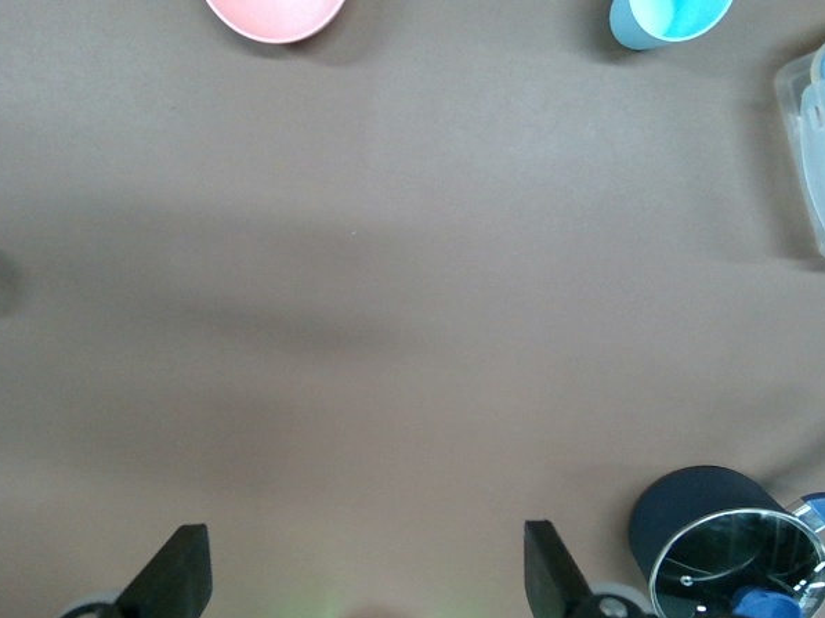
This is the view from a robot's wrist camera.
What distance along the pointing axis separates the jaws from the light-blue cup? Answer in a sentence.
Projected onto the approach axis, the distance from the fingertips to the light-blue cup comes to 11.2 inches.
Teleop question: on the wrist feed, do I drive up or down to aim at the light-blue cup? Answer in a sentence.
In this camera frame, the fingers aim at the light-blue cup once they move up.
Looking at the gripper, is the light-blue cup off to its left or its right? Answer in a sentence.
To reach the light-blue cup, the hand has to go right.
